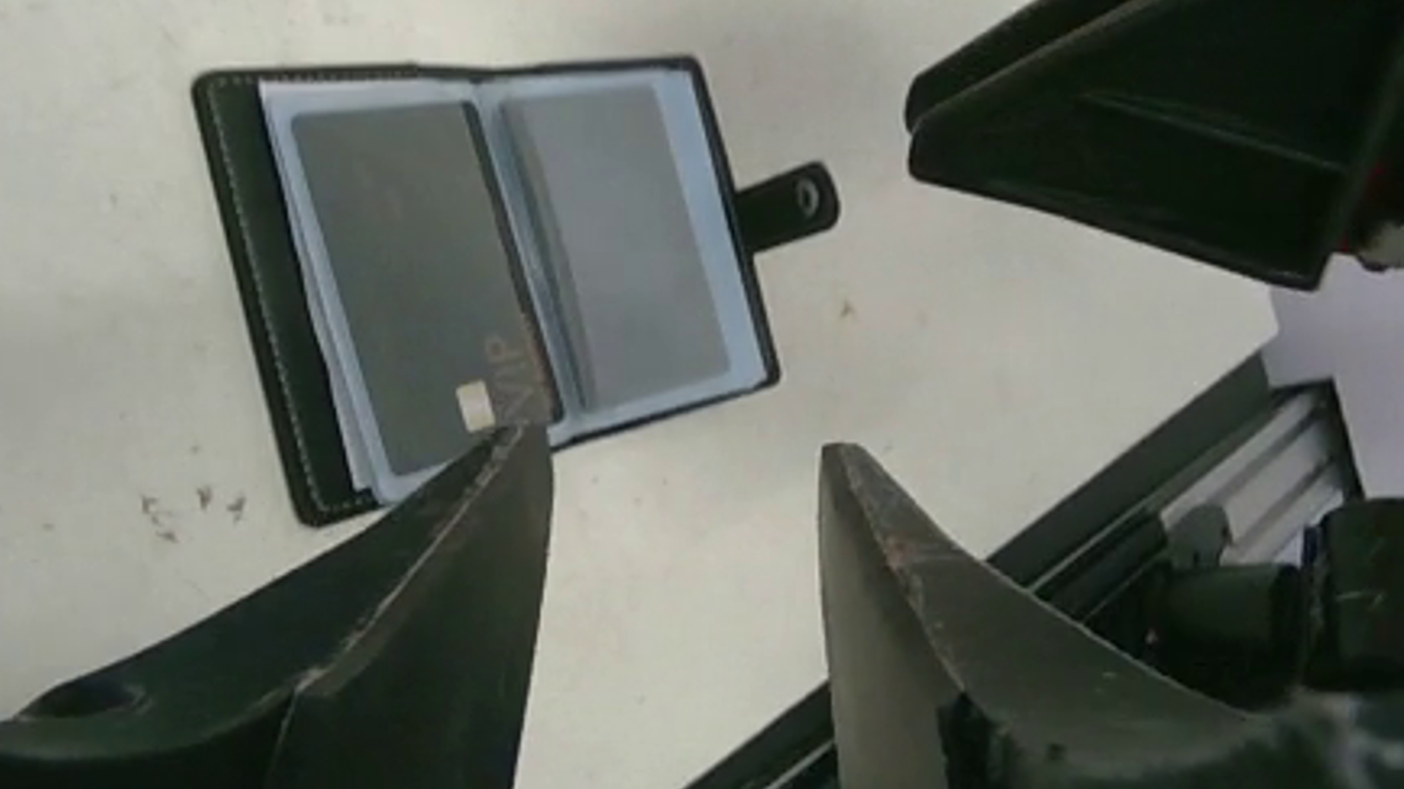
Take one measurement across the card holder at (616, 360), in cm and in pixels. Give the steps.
Physical size ≈ 10.0 cm
Opposite edges: (493, 71), (587, 438)
Apparent size = √((587 - 493)² + (438 - 71)²) = 379 px
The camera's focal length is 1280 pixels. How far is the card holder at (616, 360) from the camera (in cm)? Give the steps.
Distance = focal length × physical size / apparent size = 1280 × 10.0 / 379 = 33.8 cm
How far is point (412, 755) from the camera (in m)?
0.09
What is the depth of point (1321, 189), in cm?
23.7
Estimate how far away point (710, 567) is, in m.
0.37
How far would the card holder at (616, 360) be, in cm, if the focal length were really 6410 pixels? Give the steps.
Distance = focal length × physical size / apparent size = 6410 × 10.0 / 379 = 169.1 cm
